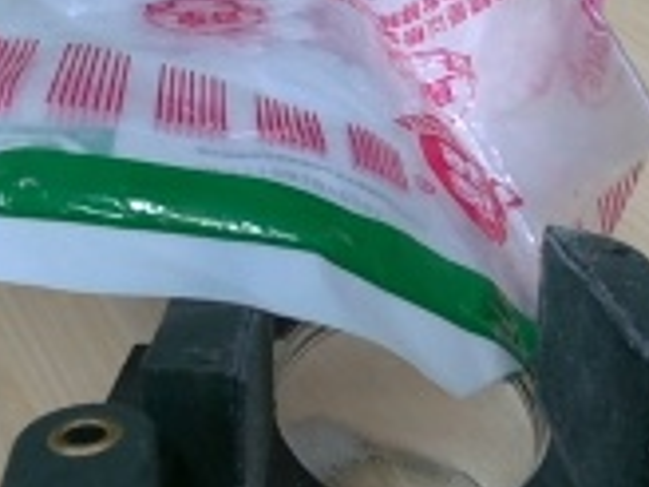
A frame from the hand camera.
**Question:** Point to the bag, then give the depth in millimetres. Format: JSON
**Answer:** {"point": [290, 104], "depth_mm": 126}

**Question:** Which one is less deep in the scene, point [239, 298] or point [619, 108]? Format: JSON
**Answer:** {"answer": "point [239, 298]"}

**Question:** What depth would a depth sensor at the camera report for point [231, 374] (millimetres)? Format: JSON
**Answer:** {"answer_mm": 74}

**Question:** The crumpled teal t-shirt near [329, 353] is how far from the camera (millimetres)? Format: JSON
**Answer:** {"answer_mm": null}

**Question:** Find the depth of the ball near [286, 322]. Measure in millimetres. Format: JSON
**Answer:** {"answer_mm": null}

